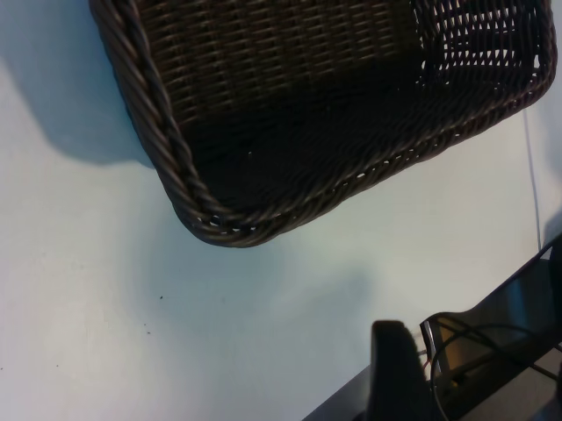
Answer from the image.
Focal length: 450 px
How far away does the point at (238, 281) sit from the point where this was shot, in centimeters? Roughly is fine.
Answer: 30cm
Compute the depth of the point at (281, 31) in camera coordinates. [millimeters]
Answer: 284mm
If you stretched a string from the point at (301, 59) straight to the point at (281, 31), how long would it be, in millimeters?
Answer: 22mm
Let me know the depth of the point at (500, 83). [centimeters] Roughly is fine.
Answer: 30cm
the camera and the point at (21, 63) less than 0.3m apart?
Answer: yes
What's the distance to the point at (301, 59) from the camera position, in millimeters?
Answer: 294mm
